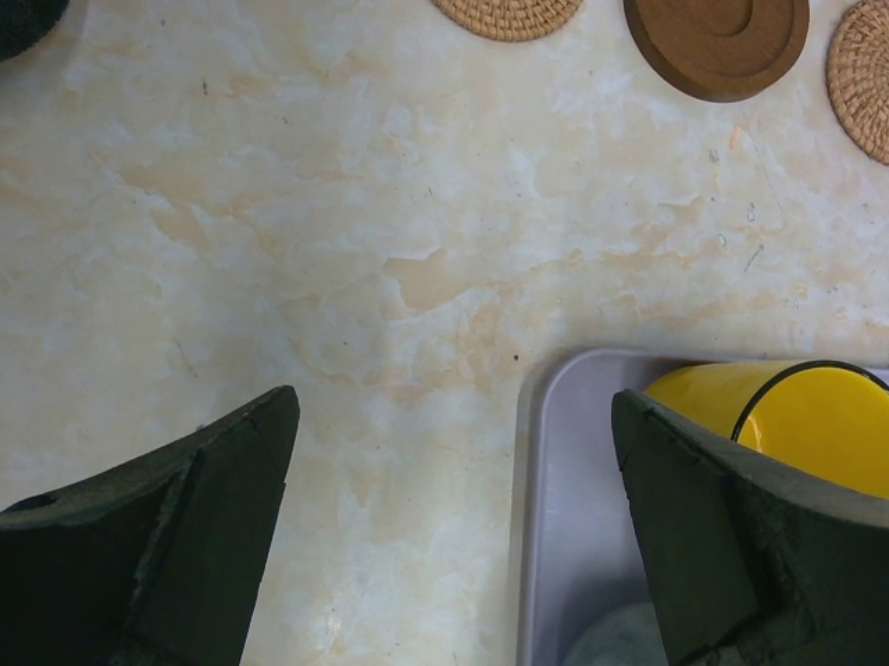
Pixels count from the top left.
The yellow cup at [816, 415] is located 19 centimeters from the end effector's fingertips.
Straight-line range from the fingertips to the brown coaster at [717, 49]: 27 centimeters.
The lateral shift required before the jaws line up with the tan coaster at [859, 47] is 24 centimeters to the right.
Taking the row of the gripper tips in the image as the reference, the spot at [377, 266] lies above it.
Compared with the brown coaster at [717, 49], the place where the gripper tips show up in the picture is lower.
